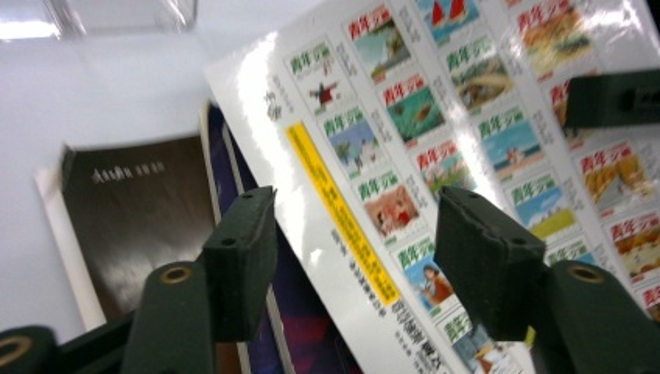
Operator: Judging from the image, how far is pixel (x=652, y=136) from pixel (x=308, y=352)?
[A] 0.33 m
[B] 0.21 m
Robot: B
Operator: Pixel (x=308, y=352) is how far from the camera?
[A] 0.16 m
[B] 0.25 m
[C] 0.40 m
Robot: A
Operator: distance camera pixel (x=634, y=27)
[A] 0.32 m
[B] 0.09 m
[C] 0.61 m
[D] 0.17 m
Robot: D
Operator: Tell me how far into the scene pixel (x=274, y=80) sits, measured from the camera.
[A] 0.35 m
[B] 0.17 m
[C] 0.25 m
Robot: B
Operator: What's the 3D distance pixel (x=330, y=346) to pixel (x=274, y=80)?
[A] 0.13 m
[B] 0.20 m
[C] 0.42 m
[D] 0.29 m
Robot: A
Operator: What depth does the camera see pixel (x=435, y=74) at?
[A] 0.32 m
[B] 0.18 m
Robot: B
